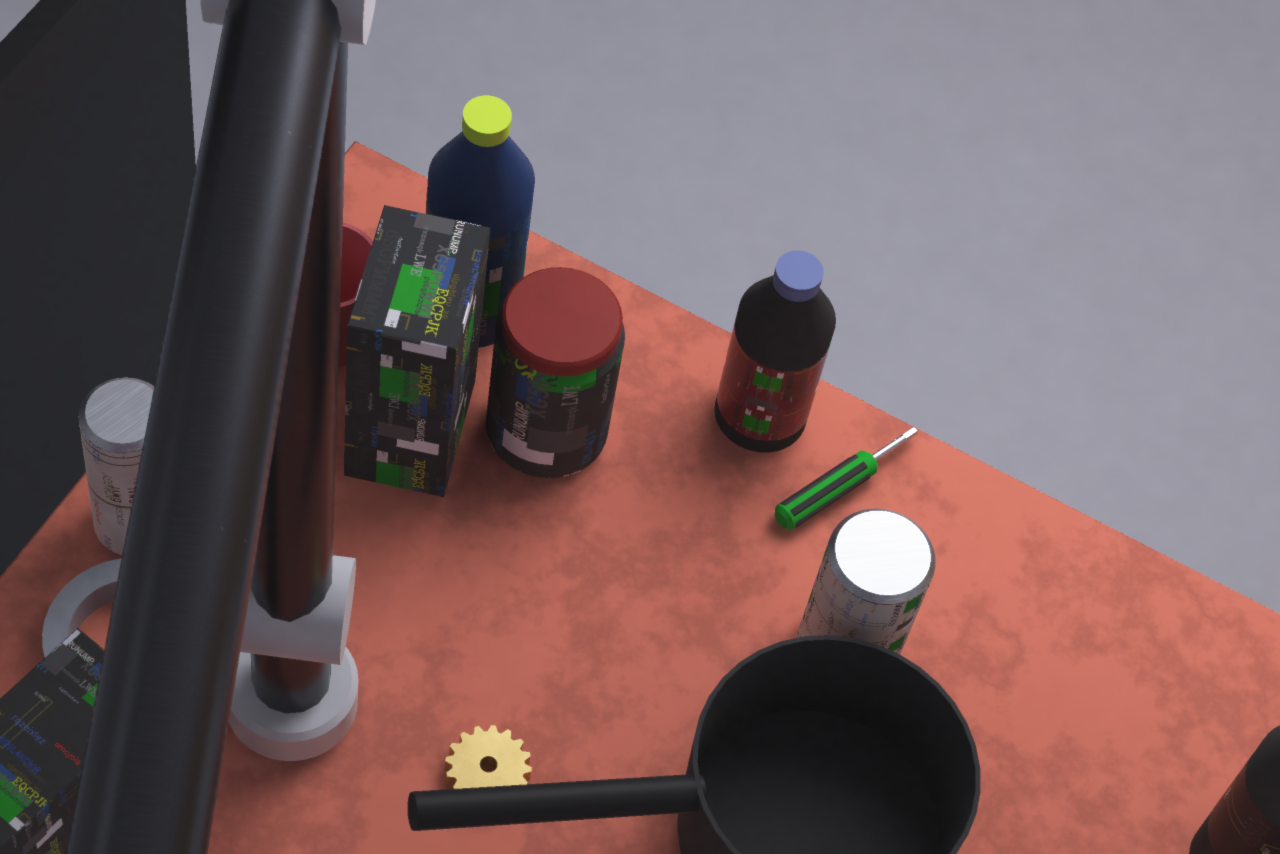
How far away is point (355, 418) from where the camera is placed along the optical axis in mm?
1618

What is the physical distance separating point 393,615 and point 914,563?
1.091 ft

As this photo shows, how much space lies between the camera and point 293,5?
3.381 ft

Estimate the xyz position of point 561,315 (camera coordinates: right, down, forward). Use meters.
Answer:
(-0.049, -0.069, 1.601)

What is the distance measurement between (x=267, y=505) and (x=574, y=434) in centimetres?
32.8

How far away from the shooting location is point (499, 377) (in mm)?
1627

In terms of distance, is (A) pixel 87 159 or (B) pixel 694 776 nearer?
(B) pixel 694 776

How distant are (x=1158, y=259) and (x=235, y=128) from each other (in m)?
1.836

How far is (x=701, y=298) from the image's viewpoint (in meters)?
2.608

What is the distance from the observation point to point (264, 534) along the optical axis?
1386 mm

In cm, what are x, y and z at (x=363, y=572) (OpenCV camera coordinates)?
(-17.6, 9.3, 164.3)

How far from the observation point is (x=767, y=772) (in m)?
1.594

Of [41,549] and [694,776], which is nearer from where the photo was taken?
[694,776]

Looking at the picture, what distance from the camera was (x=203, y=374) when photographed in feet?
3.108

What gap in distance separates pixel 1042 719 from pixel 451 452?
1.358 ft

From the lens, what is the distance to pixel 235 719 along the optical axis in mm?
1551

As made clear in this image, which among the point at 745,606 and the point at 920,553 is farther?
the point at 745,606
